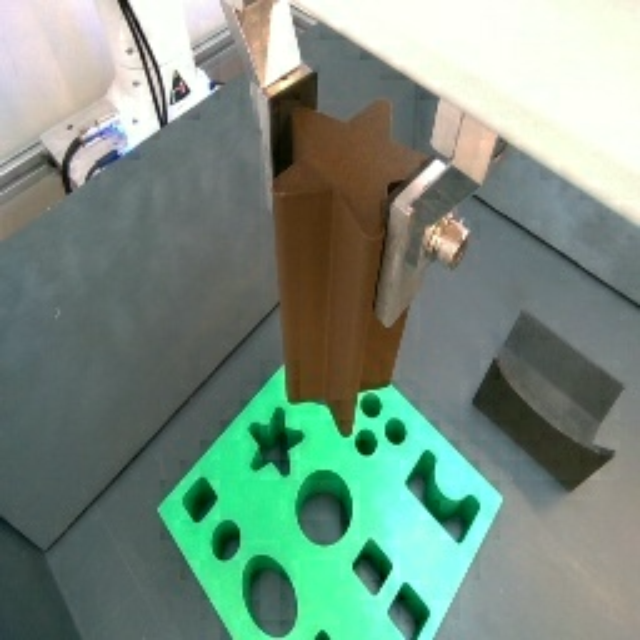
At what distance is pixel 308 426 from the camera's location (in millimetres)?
397

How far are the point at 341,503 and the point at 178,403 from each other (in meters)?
0.206

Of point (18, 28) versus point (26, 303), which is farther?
point (18, 28)

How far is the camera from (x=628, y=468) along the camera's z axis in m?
0.422

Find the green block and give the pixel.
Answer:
[238, 538]

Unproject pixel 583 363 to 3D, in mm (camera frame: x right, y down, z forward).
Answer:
(310, 35, 443)

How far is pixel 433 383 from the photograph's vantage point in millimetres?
474

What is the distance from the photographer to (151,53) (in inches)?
19.85

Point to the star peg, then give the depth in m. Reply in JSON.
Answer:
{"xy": [333, 251], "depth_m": 0.142}

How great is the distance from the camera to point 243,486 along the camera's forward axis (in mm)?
371

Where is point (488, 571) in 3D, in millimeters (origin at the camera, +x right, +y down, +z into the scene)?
(172, 182, 380)

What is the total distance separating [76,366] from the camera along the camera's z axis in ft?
1.300

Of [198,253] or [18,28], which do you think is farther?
[18,28]

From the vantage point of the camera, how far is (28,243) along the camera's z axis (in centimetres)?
36.7

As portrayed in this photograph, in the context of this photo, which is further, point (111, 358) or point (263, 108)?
point (111, 358)

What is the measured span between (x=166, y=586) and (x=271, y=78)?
0.372m

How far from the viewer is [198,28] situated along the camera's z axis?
87.9 cm

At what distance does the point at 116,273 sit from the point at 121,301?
0.022 metres

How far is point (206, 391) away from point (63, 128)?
0.507 metres
